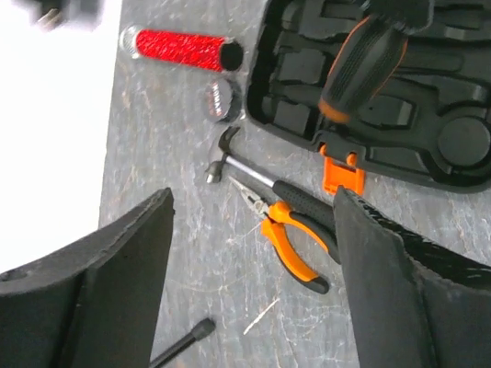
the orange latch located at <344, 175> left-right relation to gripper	Right.
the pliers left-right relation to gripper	Right.
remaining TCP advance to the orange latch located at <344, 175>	128 millimeters.
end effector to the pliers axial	116 millimeters.
